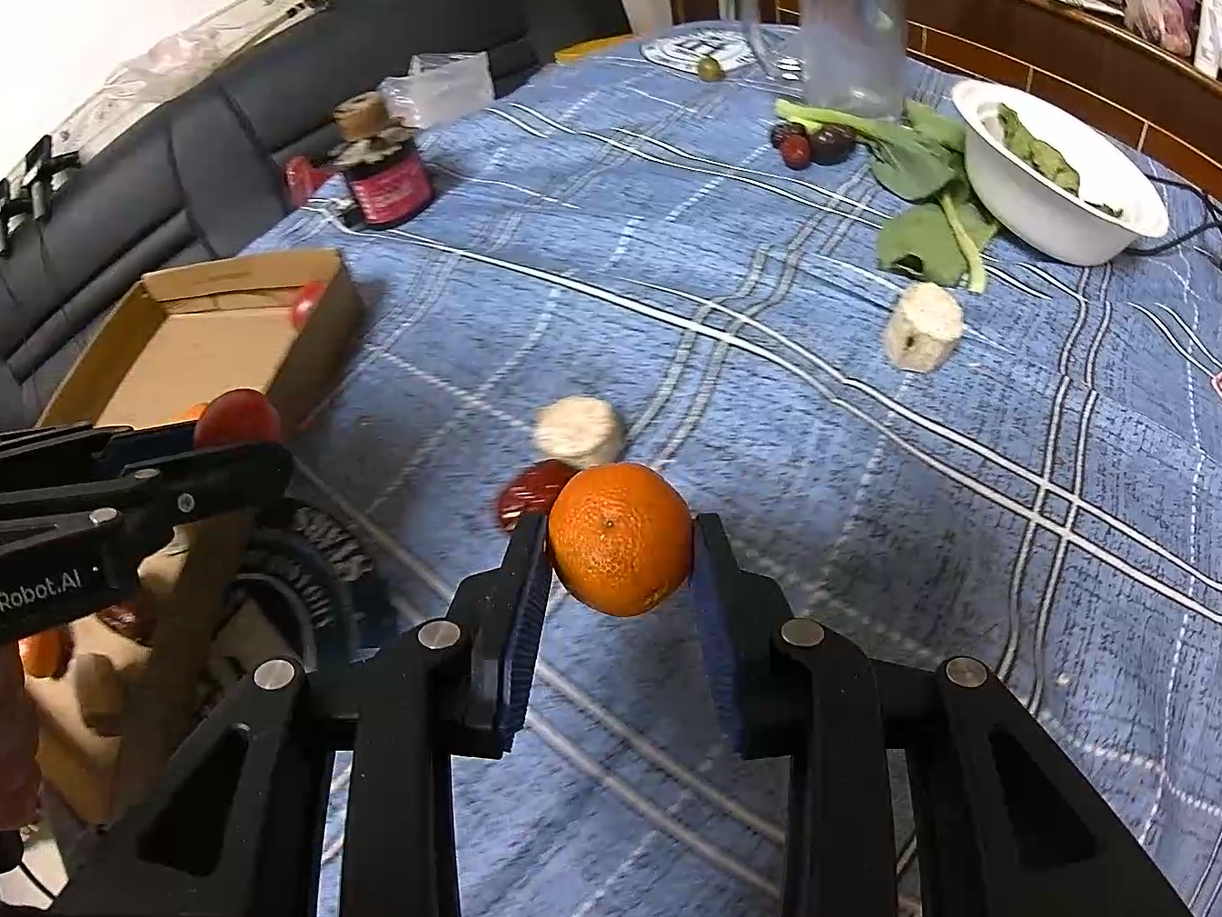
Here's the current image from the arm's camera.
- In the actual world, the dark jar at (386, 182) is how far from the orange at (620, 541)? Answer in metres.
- approx. 0.309 metres
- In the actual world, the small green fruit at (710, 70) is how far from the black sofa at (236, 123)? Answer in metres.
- approx. 0.942 metres
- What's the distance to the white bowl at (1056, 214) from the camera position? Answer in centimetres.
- approx. 20.5 centimetres
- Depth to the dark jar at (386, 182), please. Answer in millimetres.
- approx. 323 millimetres
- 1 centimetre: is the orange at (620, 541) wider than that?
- yes
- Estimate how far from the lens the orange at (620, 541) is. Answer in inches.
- approx. 4.1 inches
